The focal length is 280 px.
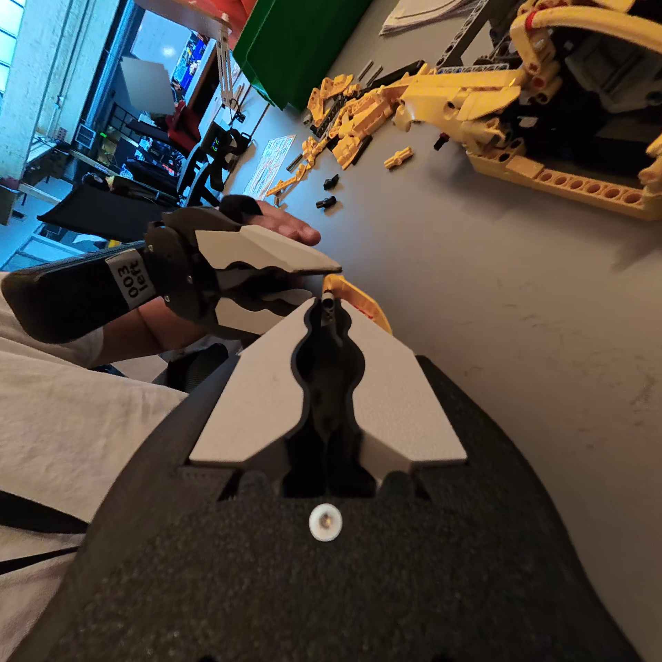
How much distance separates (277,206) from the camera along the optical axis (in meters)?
0.402

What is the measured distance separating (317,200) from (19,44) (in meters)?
6.759

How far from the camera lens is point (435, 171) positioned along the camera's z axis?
0.699 ft

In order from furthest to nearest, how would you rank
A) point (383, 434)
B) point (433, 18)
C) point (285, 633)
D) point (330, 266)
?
point (433, 18) → point (330, 266) → point (383, 434) → point (285, 633)

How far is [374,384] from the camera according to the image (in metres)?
0.084

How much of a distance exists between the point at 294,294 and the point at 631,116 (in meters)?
0.202

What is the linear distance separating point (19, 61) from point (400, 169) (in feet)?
22.564

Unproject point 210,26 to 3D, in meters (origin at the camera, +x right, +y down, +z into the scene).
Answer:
(-0.324, -0.820, 0.747)

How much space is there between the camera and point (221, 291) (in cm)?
21.7

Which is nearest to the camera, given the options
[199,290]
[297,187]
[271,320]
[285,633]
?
[285,633]

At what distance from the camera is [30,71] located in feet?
13.226

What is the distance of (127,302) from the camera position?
0.201 metres

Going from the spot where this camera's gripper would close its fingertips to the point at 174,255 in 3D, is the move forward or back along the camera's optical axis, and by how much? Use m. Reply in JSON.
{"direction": "forward", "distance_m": 0.045}

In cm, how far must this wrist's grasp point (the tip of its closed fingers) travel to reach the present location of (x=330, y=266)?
2.1

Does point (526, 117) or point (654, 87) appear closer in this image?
point (654, 87)

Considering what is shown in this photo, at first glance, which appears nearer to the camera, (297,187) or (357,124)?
(357,124)

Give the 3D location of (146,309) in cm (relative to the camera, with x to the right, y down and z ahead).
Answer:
(-26.9, -3.1, 40.5)

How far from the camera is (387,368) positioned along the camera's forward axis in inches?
3.54

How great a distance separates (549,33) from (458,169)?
80mm

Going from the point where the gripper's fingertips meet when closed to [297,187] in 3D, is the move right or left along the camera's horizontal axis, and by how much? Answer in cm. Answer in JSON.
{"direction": "left", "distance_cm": 4.5}

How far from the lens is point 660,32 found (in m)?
0.085

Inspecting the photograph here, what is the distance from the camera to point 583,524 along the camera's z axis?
0.344 feet

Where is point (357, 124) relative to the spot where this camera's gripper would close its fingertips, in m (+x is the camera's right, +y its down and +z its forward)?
(0.028, -0.198, 0.135)

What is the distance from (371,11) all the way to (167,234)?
1.493ft

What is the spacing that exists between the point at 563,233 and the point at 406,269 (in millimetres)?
88

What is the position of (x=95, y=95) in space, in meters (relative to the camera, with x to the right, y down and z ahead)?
(-3.824, -3.818, 4.507)

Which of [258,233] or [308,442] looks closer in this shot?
[258,233]
